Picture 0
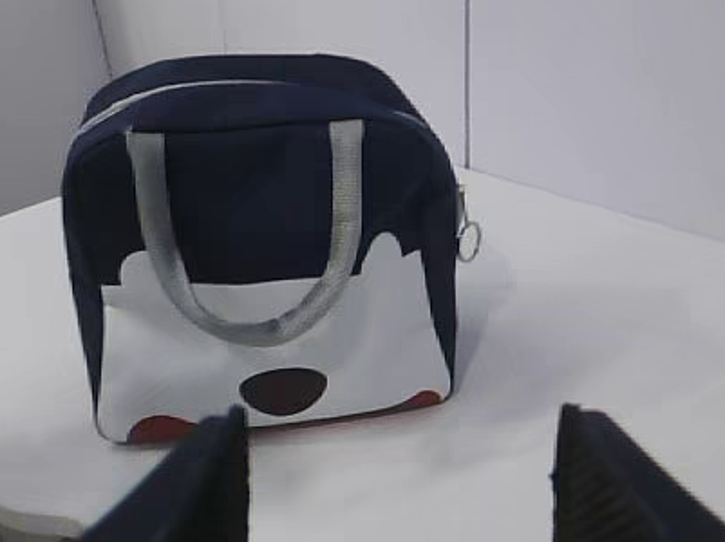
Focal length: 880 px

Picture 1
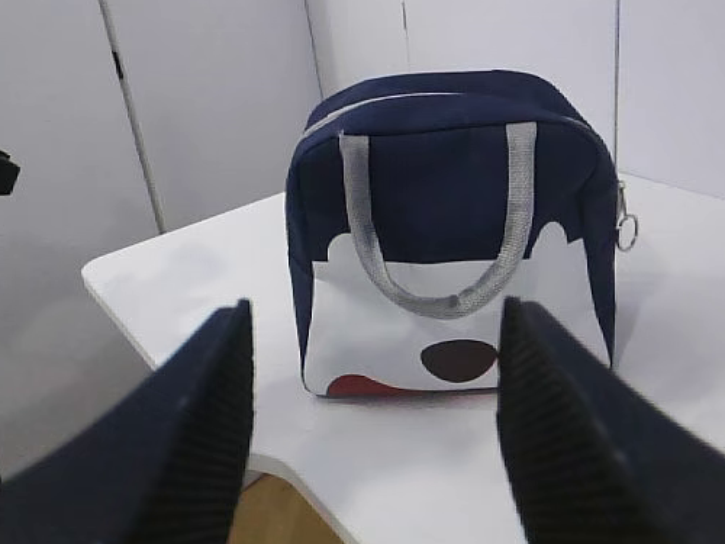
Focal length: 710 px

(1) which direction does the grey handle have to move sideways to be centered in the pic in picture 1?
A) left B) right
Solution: A
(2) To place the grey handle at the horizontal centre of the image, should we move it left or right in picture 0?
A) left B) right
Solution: B
